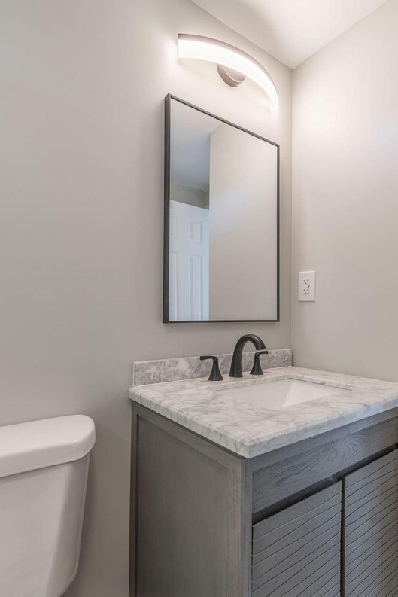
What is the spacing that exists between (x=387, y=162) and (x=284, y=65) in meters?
0.78

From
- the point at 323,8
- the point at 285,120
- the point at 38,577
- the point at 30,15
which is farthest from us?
the point at 285,120

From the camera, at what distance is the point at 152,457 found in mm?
1024

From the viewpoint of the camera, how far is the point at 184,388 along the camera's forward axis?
3.64ft

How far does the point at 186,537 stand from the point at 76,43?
1.45 metres

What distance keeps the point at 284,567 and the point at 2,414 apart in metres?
0.79

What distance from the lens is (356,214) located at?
1354 millimetres

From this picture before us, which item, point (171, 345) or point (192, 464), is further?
point (171, 345)

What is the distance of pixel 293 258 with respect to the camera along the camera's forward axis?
5.33 feet

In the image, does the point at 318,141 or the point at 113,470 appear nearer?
the point at 113,470

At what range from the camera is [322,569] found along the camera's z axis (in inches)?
33.5

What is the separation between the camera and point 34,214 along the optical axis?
0.98 meters

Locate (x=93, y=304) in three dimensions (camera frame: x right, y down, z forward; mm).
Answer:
(-326, 19, 1069)

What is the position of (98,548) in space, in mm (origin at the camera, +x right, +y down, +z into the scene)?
(-309, 778, 1060)

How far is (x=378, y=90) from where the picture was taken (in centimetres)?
129

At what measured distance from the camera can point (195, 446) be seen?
2.71ft

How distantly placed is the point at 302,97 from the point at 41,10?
1131mm

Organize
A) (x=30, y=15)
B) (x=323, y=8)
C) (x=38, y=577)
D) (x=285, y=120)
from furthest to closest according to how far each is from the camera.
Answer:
(x=285, y=120) > (x=323, y=8) > (x=30, y=15) > (x=38, y=577)

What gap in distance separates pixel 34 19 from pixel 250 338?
117 centimetres

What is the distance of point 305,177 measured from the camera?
1.57m

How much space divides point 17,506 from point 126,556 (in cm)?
54

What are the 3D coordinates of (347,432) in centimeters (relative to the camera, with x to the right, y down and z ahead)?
(41, 37, 90)

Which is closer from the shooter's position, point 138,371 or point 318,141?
point 138,371
